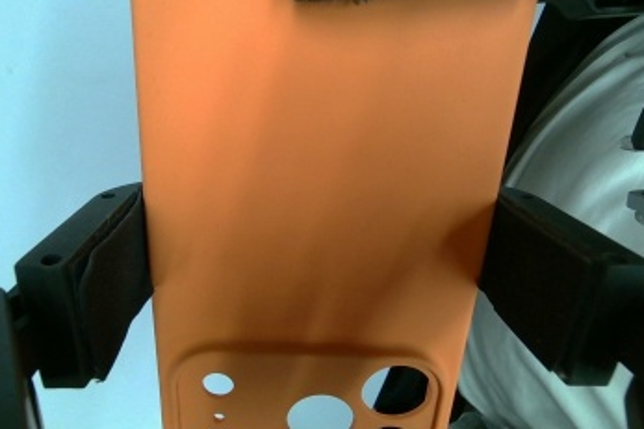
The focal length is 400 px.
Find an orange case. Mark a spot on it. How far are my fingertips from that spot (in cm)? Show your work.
Where the fingertips would meet: pixel (321, 213), depth ~ 11.2 cm
Orange case: pixel (325, 108), depth ~ 7.4 cm
Ahead = object depth - fingertip depth = 7.4 - 11.2 = -3.8 cm
Right of the fingertips ~ -0.2 cm
Down from the fingertips ~ -2.0 cm
Straight-line distance = sqrt(ahead**2 + right**2 + down**2) = sqrt((-3.8)**2 + (-0.2)**2 + (-2.0)**2) = 4.3 cm
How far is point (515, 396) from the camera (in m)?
0.286
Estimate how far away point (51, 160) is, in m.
0.203
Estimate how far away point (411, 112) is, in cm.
7.4
